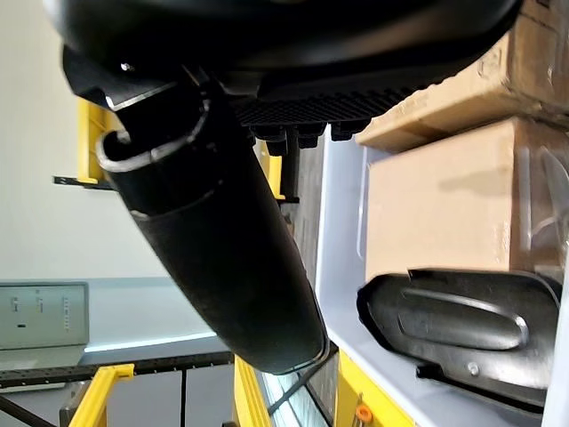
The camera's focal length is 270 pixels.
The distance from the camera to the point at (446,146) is 0.375 m.
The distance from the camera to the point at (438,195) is 0.387 m.
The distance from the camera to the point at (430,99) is 0.362 m.
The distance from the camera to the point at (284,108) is 0.066 m.
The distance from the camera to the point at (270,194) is 0.067 m.
